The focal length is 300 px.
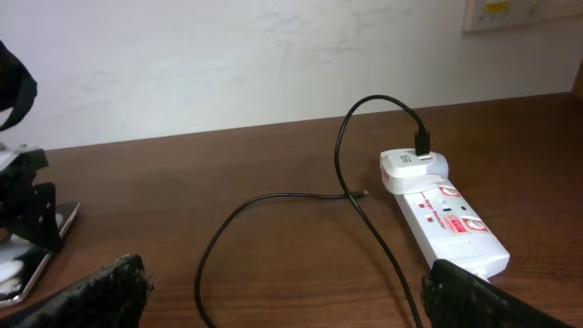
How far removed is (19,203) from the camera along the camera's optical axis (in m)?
0.29

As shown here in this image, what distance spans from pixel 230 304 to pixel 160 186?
0.853ft

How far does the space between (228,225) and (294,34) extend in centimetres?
36.8

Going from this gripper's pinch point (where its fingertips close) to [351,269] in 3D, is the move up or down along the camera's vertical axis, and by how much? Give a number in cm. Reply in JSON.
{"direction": "down", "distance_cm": 7.1}

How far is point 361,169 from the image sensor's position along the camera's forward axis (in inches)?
17.58

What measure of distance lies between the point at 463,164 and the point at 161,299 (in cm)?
42.3

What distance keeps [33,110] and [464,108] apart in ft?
2.89

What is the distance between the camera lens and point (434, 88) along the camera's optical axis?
0.60 metres

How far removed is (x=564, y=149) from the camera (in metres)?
0.43

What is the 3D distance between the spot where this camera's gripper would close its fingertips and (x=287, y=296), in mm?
201

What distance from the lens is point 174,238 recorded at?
36.0 cm

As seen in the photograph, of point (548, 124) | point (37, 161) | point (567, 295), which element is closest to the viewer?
point (567, 295)

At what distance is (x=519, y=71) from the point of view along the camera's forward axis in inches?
23.03

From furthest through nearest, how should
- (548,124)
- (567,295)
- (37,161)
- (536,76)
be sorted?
(536,76) → (548,124) → (37,161) → (567,295)

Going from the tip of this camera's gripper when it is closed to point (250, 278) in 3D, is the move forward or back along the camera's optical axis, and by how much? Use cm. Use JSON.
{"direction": "forward", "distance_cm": 20.2}

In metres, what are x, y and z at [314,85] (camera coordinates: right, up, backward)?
(0.052, 0.155, -0.590)

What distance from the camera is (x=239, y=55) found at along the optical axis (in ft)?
1.82

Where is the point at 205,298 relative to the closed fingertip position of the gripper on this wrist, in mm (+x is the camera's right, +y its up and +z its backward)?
(-80, -95, -188)

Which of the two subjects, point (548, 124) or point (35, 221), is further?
point (548, 124)

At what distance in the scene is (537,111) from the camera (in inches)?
21.55

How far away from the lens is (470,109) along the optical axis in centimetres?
58.3

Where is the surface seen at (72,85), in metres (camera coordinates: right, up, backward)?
(-0.427, 0.153, -0.577)

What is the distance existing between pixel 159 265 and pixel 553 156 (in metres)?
0.54

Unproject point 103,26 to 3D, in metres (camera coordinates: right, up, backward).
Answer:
(-0.333, 0.244, -0.525)

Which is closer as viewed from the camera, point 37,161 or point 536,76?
point 37,161

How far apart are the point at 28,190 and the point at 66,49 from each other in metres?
0.37
